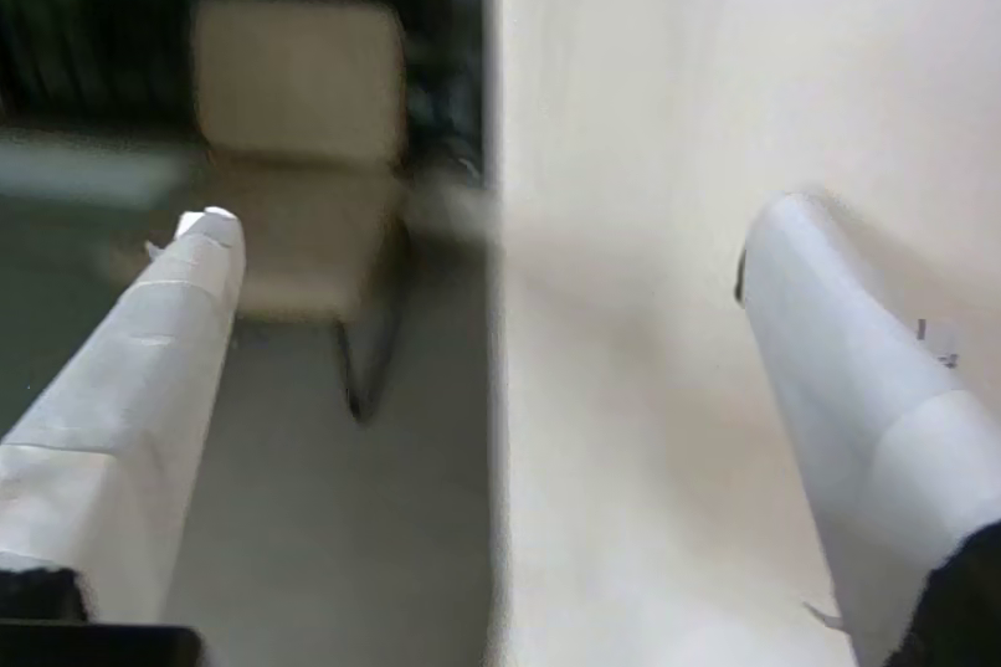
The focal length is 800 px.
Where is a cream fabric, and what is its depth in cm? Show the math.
Position in the image: (297, 54)
Opposite edges: (195, 75), (403, 85)
Size in pixels = √((403 − 195)² + (85 − 75)²) = 208 px
Physical size ≈ 55.1 cm
Depth = focal length × physical size / size in pixels = 800 × 55.1 / 208 = 211.9 cm
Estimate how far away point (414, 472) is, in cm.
179.7
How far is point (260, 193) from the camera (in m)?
2.019
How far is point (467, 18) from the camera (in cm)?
214.5
